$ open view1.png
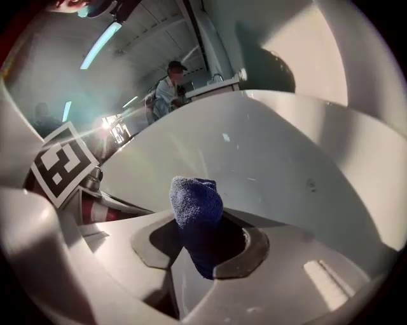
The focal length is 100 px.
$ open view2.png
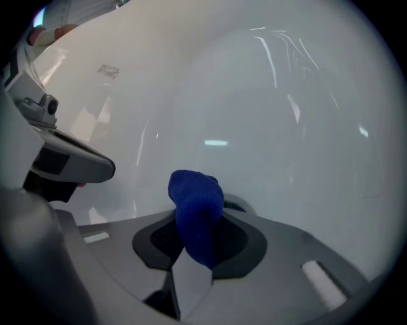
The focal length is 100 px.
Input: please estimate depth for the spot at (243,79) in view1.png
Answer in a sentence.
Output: It's roughly 0.844m from the lens.
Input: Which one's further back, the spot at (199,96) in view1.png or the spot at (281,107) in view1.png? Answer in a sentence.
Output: I'd go with the spot at (199,96) in view1.png.
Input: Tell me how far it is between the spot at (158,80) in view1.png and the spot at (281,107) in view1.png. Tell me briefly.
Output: 4.533m
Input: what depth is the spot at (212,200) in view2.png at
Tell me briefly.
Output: Maybe 0.070m.
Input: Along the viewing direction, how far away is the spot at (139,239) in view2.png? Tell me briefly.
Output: About 0.047m.
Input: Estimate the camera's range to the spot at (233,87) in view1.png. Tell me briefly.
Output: Roughly 0.712m from the viewpoint.
